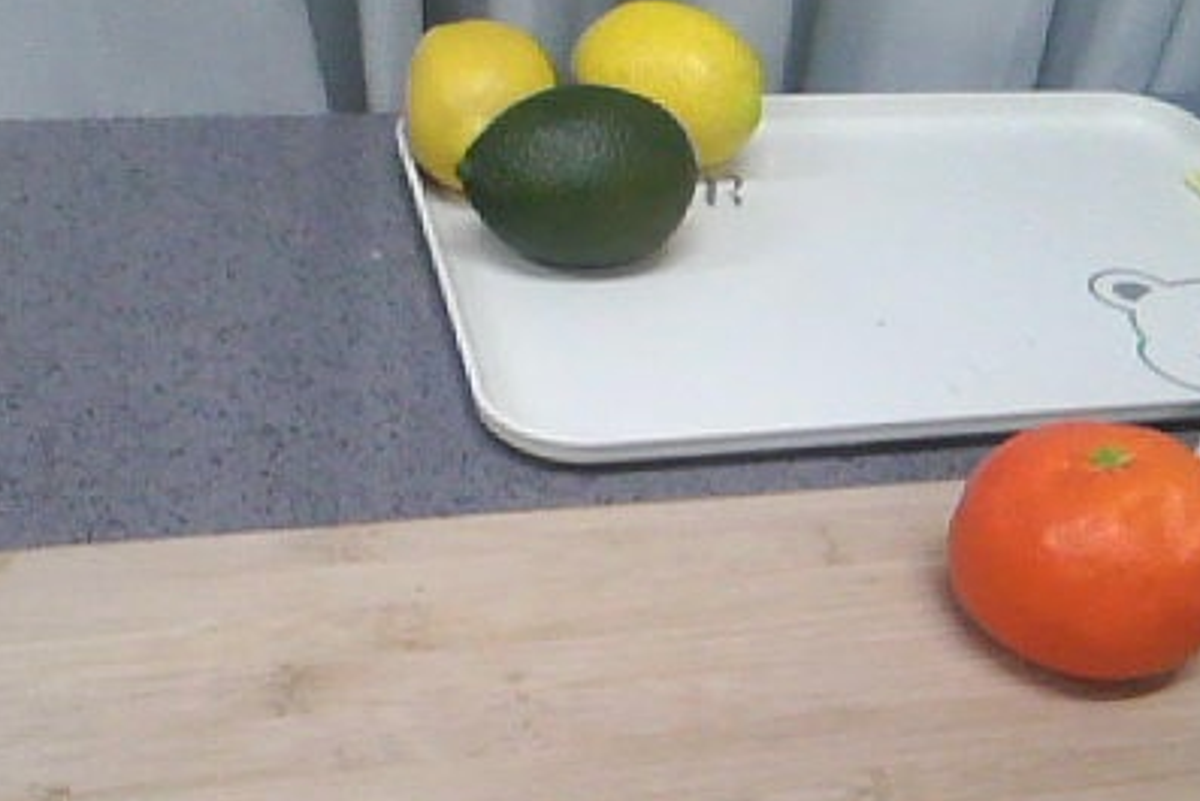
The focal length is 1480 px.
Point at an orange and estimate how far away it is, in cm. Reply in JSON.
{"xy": [1098, 533], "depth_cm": 35.5}
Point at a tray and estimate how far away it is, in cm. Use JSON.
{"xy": [911, 264], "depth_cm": 58.3}
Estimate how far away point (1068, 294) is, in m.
0.576
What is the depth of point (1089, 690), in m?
0.382
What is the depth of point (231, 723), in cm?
34.5
